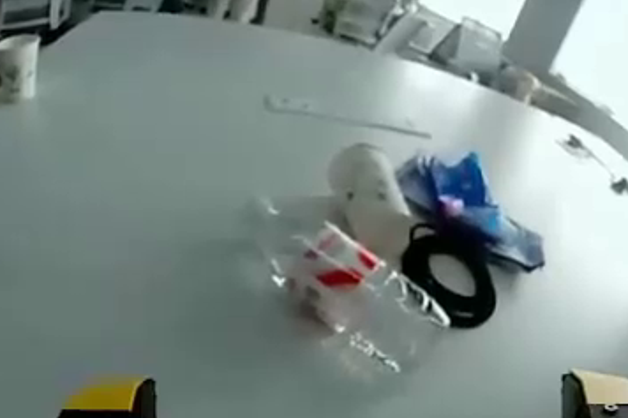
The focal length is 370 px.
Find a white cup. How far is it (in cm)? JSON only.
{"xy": [369, 186], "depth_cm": 33.5}
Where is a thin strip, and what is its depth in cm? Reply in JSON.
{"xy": [344, 115], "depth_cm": 59.3}
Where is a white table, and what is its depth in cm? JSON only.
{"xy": [64, 247], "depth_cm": 23.3}
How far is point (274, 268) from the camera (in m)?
0.297
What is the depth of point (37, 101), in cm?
35.9
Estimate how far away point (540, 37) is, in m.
2.445
